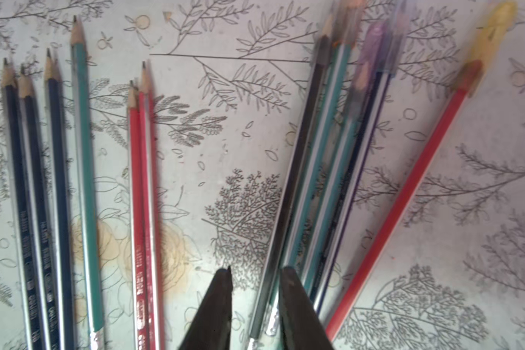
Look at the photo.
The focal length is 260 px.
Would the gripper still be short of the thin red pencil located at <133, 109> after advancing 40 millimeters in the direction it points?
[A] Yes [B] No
[A]
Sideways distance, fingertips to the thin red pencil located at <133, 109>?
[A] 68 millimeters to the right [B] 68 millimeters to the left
[B]
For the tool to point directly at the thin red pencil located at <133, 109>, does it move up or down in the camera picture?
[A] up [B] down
[A]
